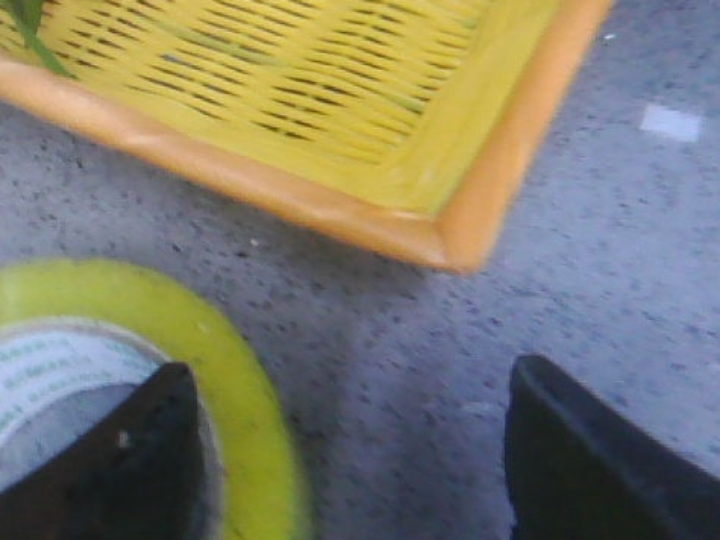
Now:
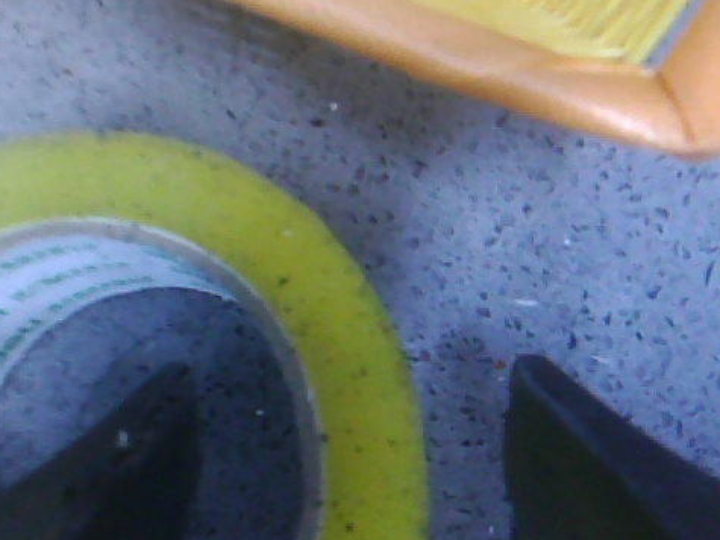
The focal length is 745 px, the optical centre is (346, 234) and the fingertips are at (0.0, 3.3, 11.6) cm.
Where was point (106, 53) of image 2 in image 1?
[83, 203]
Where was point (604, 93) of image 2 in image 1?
[402, 231]
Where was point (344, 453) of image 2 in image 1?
[240, 485]
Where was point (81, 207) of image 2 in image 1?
[59, 310]
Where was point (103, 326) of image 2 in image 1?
[71, 415]
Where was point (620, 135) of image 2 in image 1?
[412, 258]
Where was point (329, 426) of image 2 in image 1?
[230, 468]
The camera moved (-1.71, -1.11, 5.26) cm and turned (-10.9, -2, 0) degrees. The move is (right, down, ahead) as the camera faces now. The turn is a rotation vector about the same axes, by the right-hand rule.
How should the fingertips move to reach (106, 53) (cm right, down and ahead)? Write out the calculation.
Match in image 1: (83, 203)
Lens distortion: small
Corrected for the turn = (83, 203) rotated by (10.9, 2, 0) degrees = (105, 59)
Shift in y = 59 − 53 = 6 px, too small to triangulate
Depth ≈ 17.7 cm
Right of the camera = (x − centre x) × depth / focal length = (106 − 346) × 17.7 / 745 = -5.7 cm
Down from the camera = (y − centre y) × depth / focal length = (53 − 234) × 17.7 / 745 = -4.3 cm
Offset = (right, down, depth) − fingertips = (-5.7, -4.3, 17.7) − (0.0, 3.3, 11.6) = (-5.7, -7.6, 6.1) cm
If I closed now, would that point be between the fingertips? no
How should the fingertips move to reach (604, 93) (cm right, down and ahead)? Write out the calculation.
Match in image 1: (402, 231)
Lens distortion: small
Corrected for the turn = (402, 231) rotated by (10.9, 2, 0) degrees = (430, 87)
Shift in x = 430 − 604 = -174 px
Pixels from centre = 430 − 346 = 84 px
Depth = (focal length × move right − pixels from centre × move ahead) / shift = (745 × (-1.71) − 84 × 5.26) / (-174) = (-1273.95 − 441.84) / (-174) = -1715.79 / (-174) = 9.9 cm
Right of the camera = (x − centre x) × depth / focal length = (604 − 346) × 9.9 / 745 = 3.4 cm
Down from the camera = (y − centre y) × depth / focal length = (93 − 234) × 9.9 / 745 = -1.9 cm
Offset = (right, down, depth) − fingertips = (3.4, -1.9, 9.9) − (0.0, 3.3, 11.6) = (3.4, -5.2, -1.7) cm
If I closed now, would that point be between the fingertips? no
